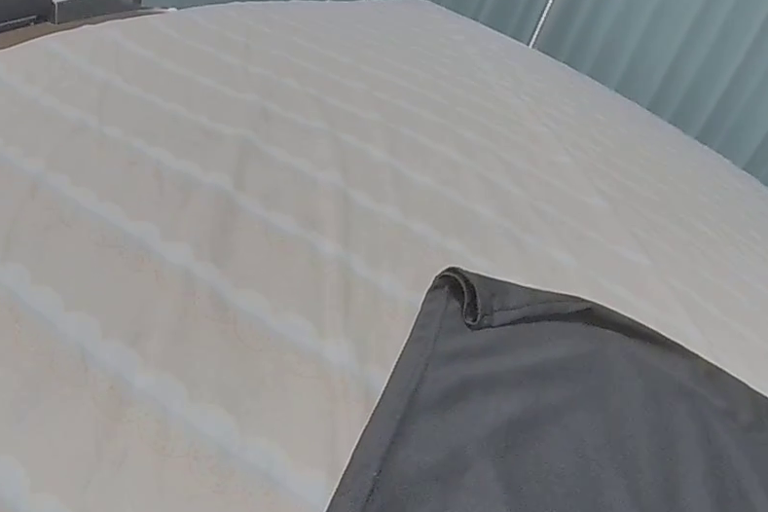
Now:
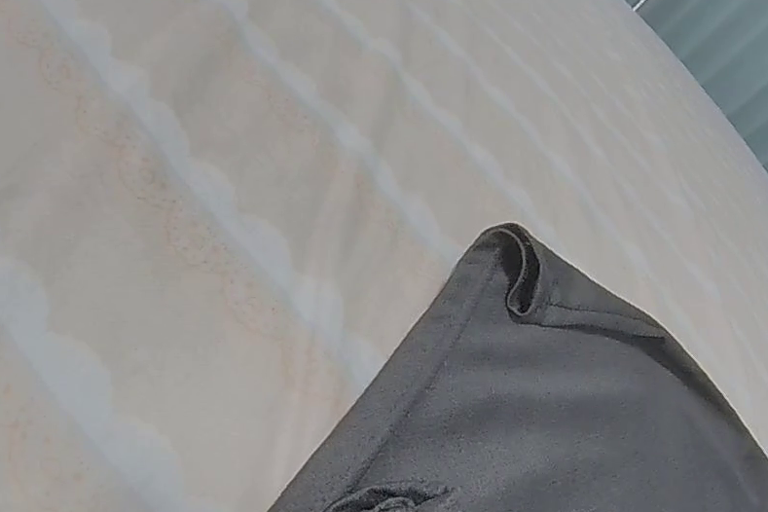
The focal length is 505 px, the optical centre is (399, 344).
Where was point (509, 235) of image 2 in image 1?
[451, 275]
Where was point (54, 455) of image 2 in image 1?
[215, 464]
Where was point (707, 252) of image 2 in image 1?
[634, 233]
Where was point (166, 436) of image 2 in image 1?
[275, 441]
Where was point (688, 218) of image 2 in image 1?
[610, 212]
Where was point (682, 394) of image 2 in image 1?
[627, 343]
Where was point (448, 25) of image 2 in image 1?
[371, 138]
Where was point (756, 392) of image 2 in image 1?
[708, 326]
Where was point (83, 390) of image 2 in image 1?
[221, 428]
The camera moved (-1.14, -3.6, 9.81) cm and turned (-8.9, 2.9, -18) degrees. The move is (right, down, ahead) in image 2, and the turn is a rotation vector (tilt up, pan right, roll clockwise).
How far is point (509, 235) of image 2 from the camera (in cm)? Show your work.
Same point in image 1: (451, 275)
Lens distortion: small
With the camera's turn undone = (451, 275) rotated by (8.9, -2.9, 18) degrees = (459, 211)
Disparity in x = 459 - 509 = -50 px
Pixels from centre = 459 - 399 = 60 px
Depth = (focal length * move right - pixels from centre * move ahead) / disparity = (505 * (-1.14) - 60 * 9.81) / (-50) = (-575.7 - 588.6) / (-50) = -1164.3 / (-50) = 23.3 cm
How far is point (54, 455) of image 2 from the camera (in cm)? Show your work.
Same point in image 1: (215, 464)
Lens distortion: too large to triangulate
Depth ≈ 10.9 cm
